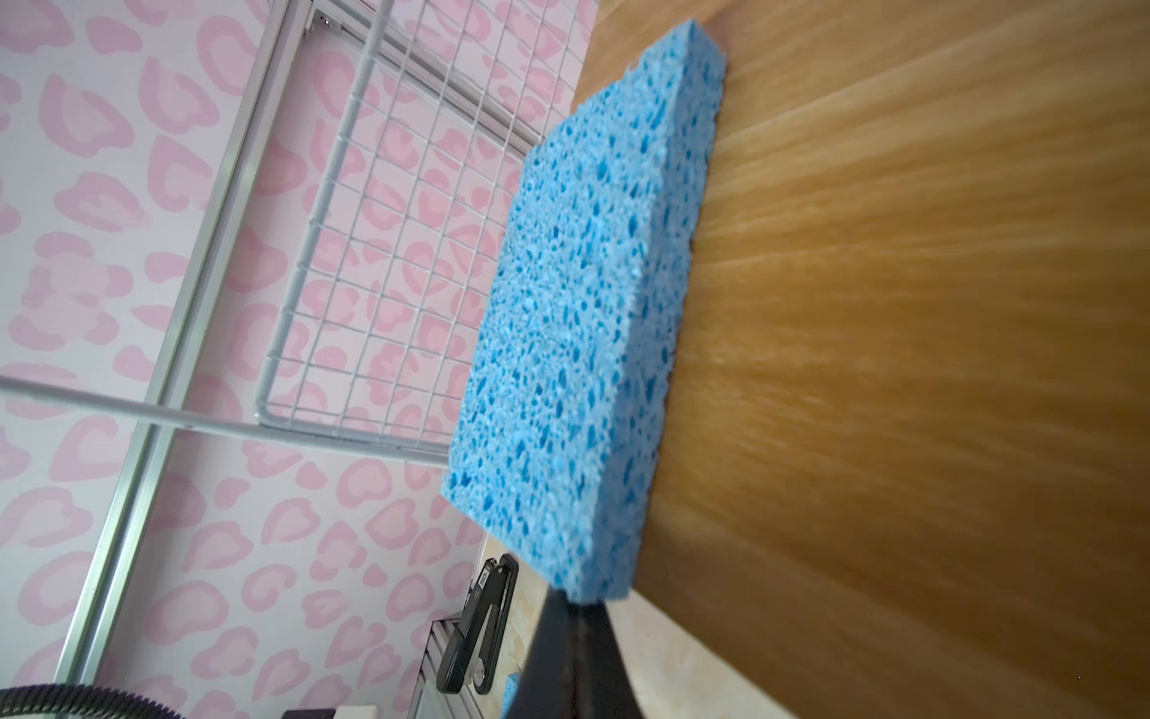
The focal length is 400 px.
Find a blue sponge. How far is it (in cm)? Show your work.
Position in the image: (584, 323)
Opposite edges: (531, 566), (628, 71)
Span in pixels = √((628 - 531)² + (566 - 71)²) = 504 px
True span ≈ 11.5 cm
Distance from the camera = focal length × true span / span in pixels = 400 × 11.5 / 504 = 9.1 cm
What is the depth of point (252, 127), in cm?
43.5
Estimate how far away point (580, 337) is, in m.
0.093
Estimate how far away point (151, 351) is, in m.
0.433
